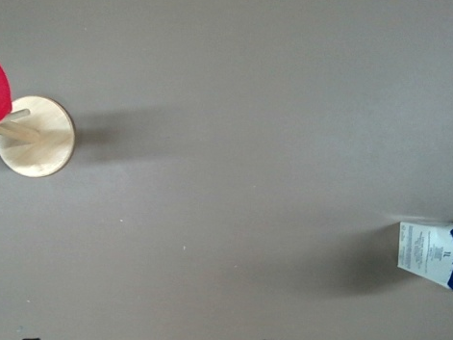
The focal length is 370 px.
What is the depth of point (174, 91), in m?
0.568
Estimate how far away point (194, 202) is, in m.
0.583
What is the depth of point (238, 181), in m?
0.576
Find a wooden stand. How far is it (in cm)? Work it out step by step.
Pixel: (38, 157)
Endpoints: (35, 96), (35, 176)
Size in pixels = 176 - 96 = 80 px
Actual size ≈ 12.3 cm
Distance from the camera = focal length * actual size / size in pixels = 370 * 12.3 / 80 = 56.9 cm
